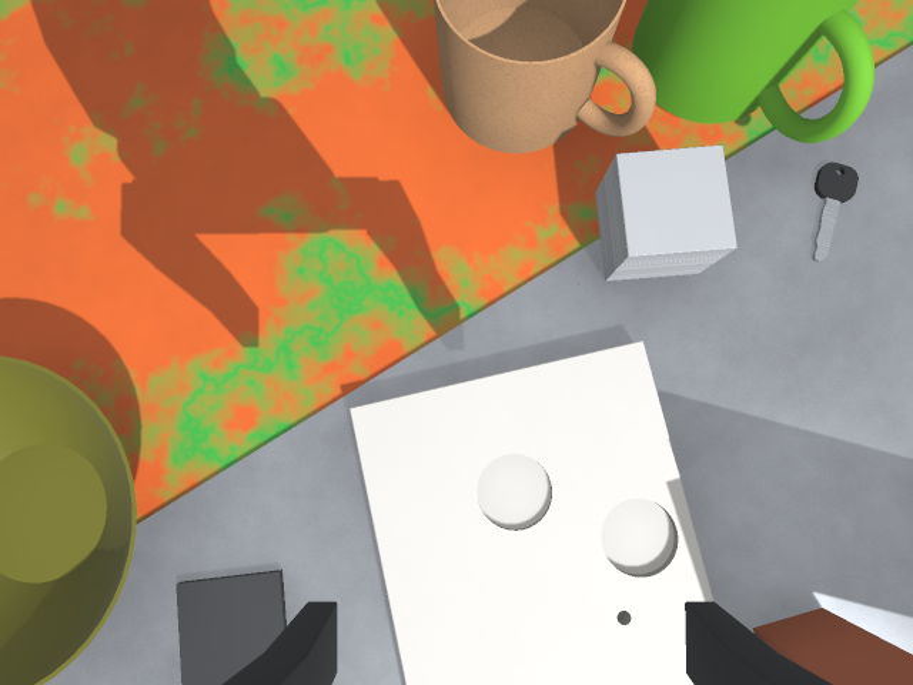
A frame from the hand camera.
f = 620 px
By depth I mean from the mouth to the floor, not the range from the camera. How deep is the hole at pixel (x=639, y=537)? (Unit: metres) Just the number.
0.005
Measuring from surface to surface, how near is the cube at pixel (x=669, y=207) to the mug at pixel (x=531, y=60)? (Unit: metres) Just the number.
0.014
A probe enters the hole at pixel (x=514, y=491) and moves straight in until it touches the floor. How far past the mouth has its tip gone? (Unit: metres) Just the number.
0.003
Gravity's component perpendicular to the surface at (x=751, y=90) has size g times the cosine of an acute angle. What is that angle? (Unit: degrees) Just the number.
90
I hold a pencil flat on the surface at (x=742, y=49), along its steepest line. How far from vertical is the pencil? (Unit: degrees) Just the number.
0
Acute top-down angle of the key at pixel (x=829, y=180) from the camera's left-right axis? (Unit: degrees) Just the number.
72
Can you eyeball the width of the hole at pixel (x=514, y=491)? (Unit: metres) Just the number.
0.033
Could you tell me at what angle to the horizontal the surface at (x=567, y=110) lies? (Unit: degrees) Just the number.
89
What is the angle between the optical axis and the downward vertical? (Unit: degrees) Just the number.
8
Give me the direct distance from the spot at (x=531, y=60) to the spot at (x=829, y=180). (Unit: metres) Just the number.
0.156
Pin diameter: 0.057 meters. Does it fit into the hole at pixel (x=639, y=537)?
no
